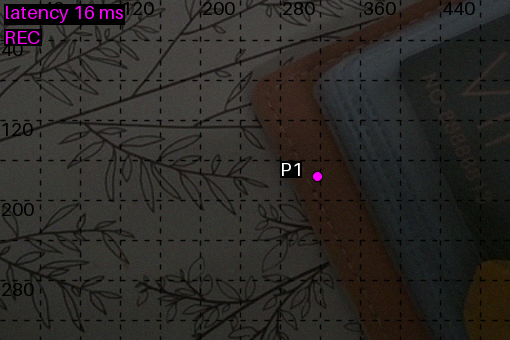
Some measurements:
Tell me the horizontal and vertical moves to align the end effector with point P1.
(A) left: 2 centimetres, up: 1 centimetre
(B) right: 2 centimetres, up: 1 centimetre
(B)
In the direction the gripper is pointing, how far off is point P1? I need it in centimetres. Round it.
2 centimetres
